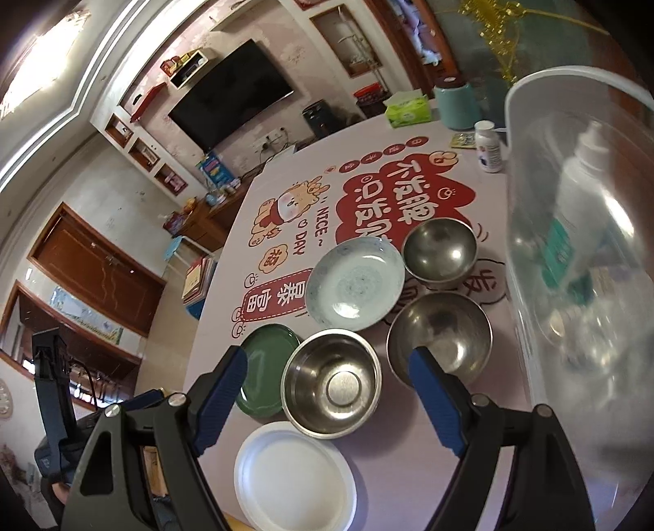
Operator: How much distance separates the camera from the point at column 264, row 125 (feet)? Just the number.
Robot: 6.2
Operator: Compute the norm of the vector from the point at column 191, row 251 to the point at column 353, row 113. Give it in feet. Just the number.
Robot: 7.6
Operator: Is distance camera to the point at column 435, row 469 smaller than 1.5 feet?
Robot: yes
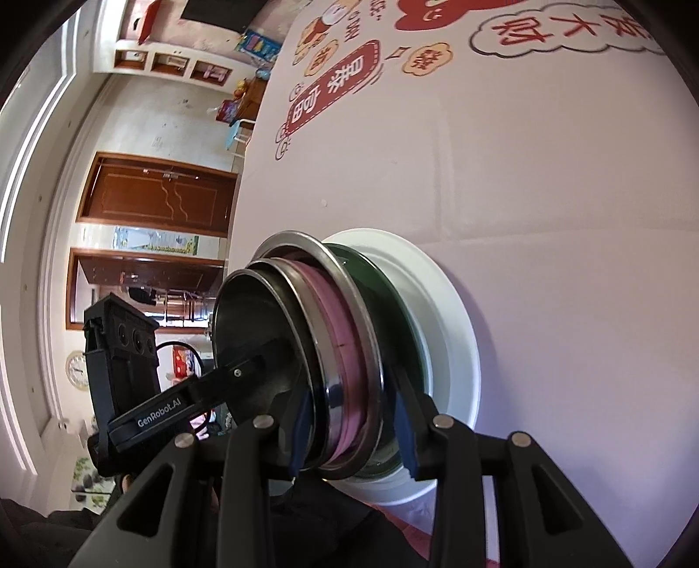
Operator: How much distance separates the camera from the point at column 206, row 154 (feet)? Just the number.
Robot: 9.0
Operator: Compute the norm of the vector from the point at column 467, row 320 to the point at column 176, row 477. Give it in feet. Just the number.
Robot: 0.5
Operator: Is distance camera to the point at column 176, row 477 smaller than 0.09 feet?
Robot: no
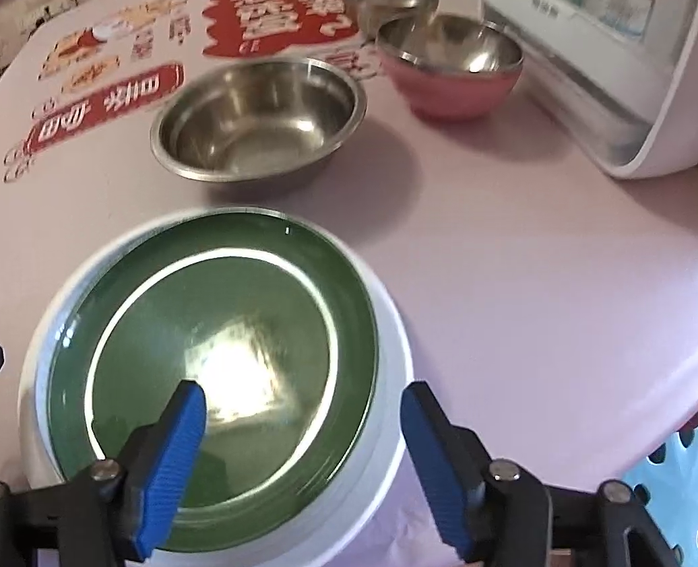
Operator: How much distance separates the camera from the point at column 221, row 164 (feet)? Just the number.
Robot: 1.0
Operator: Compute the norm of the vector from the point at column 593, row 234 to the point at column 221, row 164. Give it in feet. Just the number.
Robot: 0.9
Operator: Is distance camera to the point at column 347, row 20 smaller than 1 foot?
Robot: no
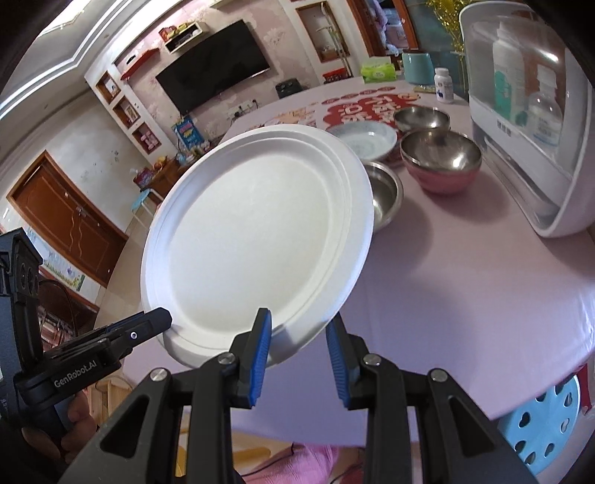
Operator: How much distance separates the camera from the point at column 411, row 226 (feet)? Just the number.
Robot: 0.8
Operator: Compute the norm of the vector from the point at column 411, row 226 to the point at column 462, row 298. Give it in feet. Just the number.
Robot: 0.4
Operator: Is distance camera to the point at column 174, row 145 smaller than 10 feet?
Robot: yes
